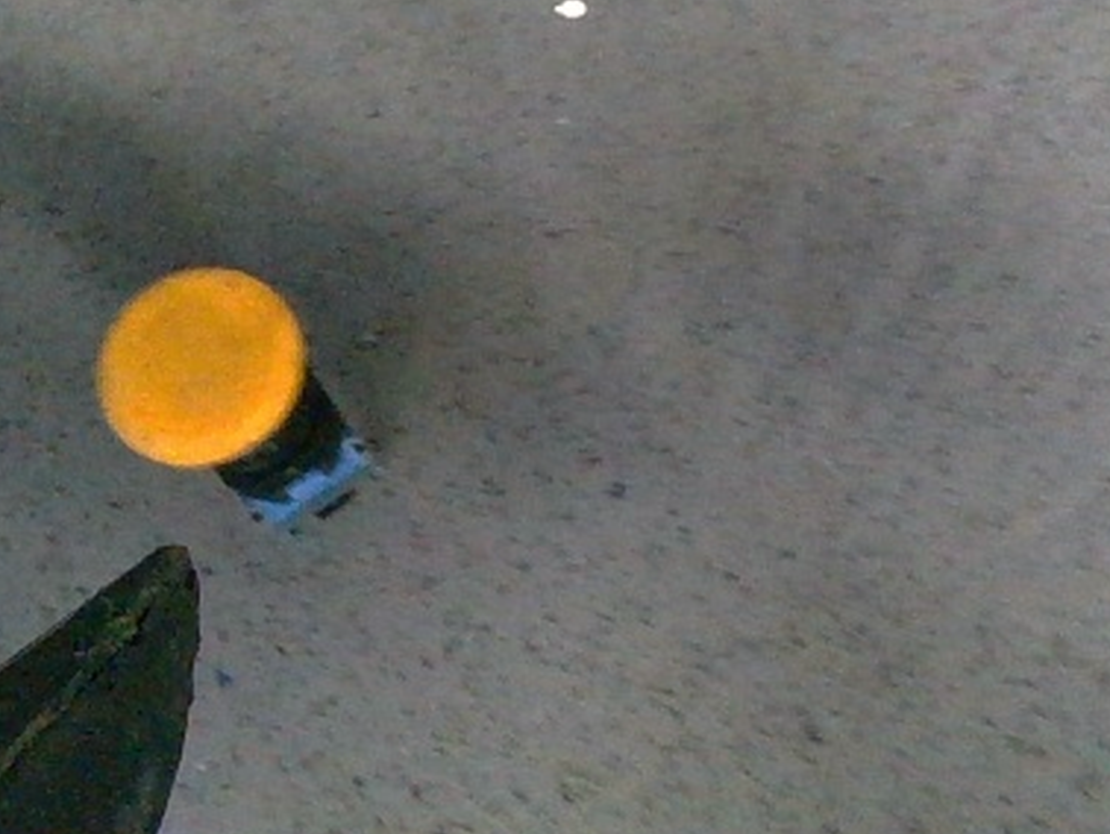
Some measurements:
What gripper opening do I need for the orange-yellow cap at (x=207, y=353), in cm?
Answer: The orange-yellow cap at (x=207, y=353): about 3.8 centimeters.
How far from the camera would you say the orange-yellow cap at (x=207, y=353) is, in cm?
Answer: Approximately 21.2 centimeters.
